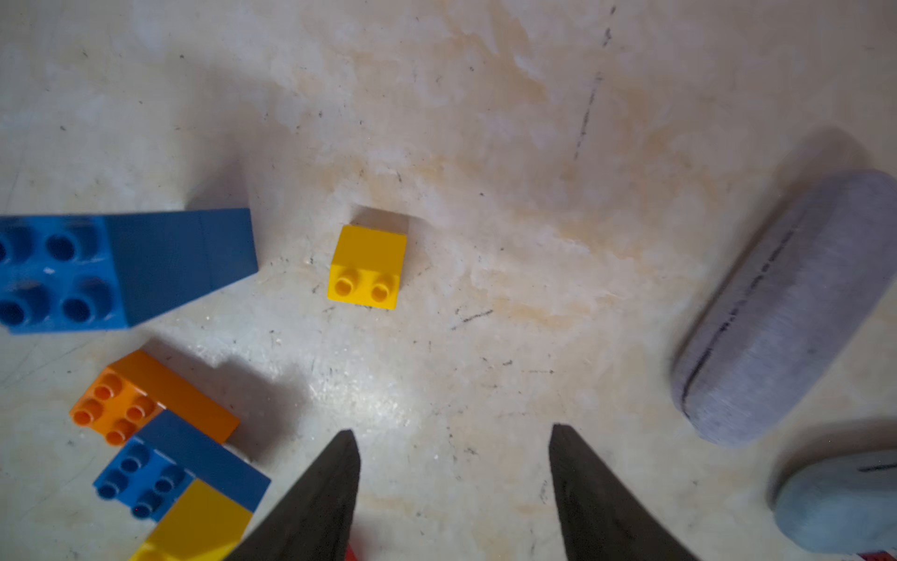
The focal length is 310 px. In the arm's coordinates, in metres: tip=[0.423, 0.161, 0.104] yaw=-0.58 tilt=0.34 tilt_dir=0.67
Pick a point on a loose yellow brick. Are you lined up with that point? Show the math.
Loose yellow brick: pixel (367, 265)
Going straight down, the gripper lands at: (436, 343)
Error right in the image ~ -0.033 m
Error up in the image ~ 0.047 m
Image right, in the arm's axes = (cos(yaw), sin(yaw)) = (cos(-0.58), sin(-0.58)) = (0.836, -0.548)
Image up, in the arm's axes = (-sin(yaw), cos(yaw)) = (0.548, 0.836)
Move = error right * image right + error up * image up = -0.033 * (0.836, -0.548) + 0.047 * (0.548, 0.836) = (-0.002, 0.057) m
Target = tip + move = (0.423, 0.161) + (-0.002, 0.057) = (0.421, 0.218) m
Length of the move = sqrt((-0.002)**2 + 0.057**2) = 0.057 m
Lined up (within 0.02 m)? 0.057 >= 0.02, so no
